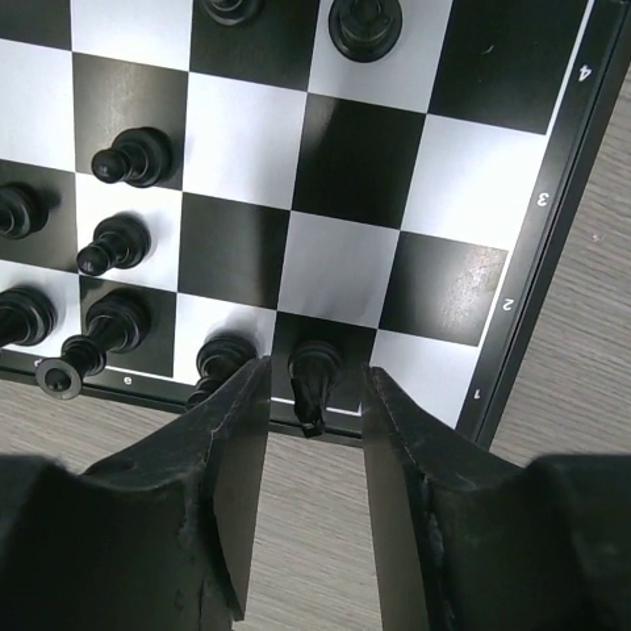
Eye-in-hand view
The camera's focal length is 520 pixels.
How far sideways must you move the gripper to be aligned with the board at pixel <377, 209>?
right: 1.8 cm

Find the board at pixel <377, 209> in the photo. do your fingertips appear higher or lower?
lower

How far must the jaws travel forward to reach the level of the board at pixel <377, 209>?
3.3 cm

